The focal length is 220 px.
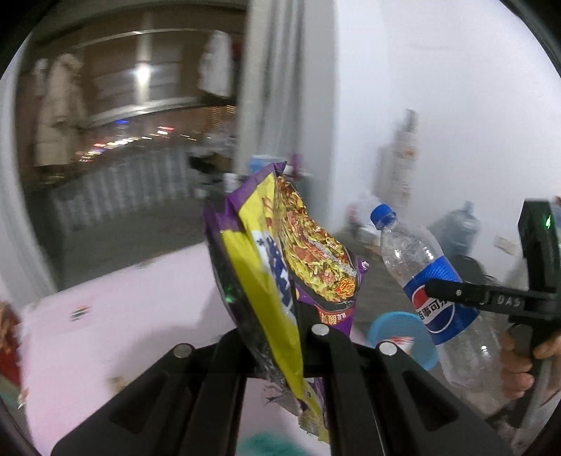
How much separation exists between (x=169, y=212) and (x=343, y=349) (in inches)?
89.85

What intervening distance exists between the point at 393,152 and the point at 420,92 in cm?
53.9

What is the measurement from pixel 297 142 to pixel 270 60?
0.64 meters

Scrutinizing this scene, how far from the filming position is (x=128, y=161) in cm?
174.4

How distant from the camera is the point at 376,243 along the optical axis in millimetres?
1343

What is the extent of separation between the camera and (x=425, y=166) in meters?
1.24

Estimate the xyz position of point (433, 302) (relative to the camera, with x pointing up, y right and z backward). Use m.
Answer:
(-0.072, 0.165, -0.182)

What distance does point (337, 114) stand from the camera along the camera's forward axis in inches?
44.80

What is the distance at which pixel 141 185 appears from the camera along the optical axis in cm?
195.0

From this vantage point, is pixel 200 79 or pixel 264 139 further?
pixel 200 79

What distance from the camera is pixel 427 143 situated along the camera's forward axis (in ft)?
3.79

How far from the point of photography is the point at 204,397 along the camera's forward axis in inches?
1.79

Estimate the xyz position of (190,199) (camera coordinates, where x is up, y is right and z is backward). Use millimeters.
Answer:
(429, -1040, -2309)

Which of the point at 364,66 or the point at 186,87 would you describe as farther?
the point at 186,87

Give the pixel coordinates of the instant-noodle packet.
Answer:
(281, 267)

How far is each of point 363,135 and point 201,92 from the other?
1.74 meters

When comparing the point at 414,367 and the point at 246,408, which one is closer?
the point at 414,367

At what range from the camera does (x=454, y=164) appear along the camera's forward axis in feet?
3.46
